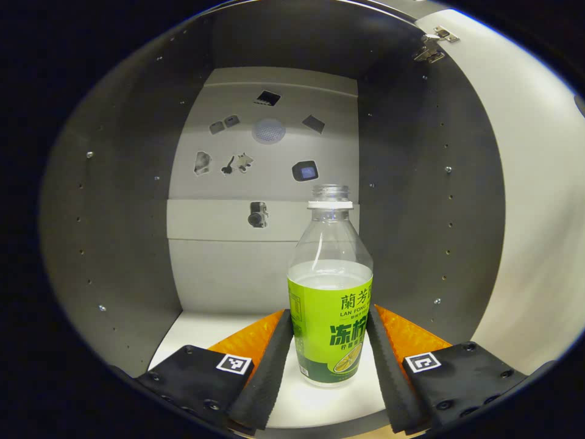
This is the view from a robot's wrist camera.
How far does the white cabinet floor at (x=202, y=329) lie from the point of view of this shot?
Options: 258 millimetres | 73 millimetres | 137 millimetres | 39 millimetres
258 millimetres
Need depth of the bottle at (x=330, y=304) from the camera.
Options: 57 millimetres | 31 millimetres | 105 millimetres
105 millimetres
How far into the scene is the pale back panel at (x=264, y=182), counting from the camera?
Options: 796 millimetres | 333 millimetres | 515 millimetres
333 millimetres
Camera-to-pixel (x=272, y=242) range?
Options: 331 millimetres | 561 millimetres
331 millimetres
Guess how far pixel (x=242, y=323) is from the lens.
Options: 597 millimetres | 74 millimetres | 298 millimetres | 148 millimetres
298 millimetres
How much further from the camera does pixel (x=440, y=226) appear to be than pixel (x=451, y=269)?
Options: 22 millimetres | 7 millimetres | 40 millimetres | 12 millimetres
22 millimetres
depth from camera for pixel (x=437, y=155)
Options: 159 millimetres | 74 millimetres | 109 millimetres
159 millimetres
